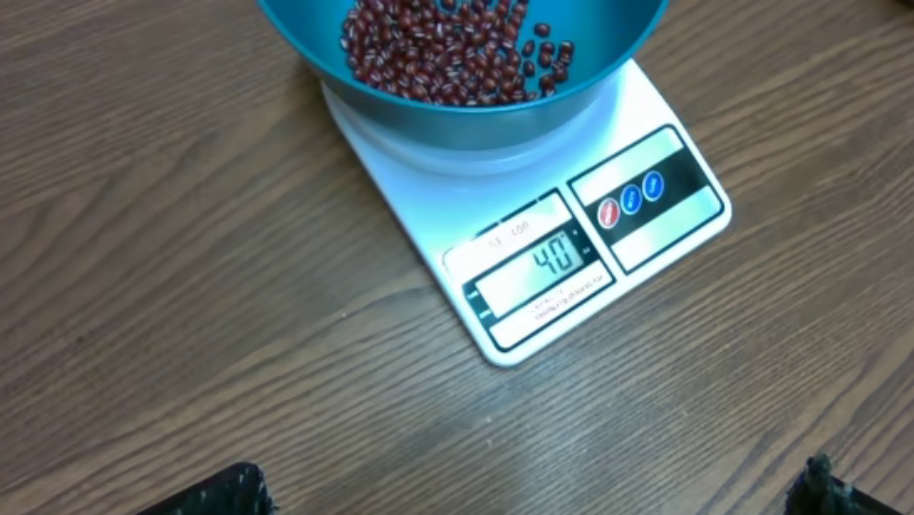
Next: overall length of the display. Measure in inches. No need to be exact.
2
In three-dimensional space, how far apart are the white scale near 547,220 and the blue bowl near 607,26 in inches? No need to be exact.
4
How far from the camera would you say the display is in inches? No need to be exact.
10
In this image, is the display narrower than 1.9 inches? Yes or no?
yes
